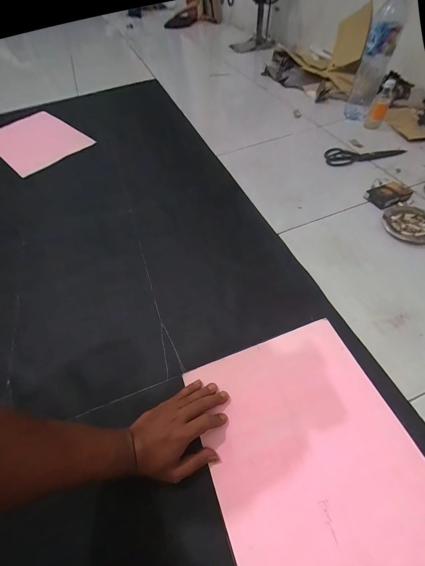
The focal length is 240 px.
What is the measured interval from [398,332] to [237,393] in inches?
12.41

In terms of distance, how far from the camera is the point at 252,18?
1210 mm

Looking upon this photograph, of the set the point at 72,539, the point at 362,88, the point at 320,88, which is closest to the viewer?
the point at 72,539

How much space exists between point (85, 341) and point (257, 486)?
48.1 cm

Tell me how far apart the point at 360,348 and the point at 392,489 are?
194 mm

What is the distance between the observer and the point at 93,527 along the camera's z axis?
0.34 metres

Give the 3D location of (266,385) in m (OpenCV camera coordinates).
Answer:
(0.094, 0.177, 0.407)

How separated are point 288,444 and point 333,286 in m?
0.31

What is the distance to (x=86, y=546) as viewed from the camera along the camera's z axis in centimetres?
32.3

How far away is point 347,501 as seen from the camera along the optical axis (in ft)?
1.02

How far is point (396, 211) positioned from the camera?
1.877ft

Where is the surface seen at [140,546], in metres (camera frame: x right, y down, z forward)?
(-0.101, 0.366, 0.329)

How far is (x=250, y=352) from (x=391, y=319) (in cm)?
27.3

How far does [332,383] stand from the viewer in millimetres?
397

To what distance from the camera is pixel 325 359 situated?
16.39 inches

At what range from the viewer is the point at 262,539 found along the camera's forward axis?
0.30m

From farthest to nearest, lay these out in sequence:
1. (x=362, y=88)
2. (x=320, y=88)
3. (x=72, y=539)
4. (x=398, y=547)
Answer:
1. (x=320, y=88)
2. (x=362, y=88)
3. (x=72, y=539)
4. (x=398, y=547)

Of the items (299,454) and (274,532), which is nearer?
(274,532)

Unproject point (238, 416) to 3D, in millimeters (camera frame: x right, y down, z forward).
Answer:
(43, 218, 385)

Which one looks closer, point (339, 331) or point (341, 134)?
point (339, 331)

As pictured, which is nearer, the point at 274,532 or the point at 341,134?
the point at 274,532

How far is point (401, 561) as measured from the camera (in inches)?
11.03

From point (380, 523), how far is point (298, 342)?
0.24 meters
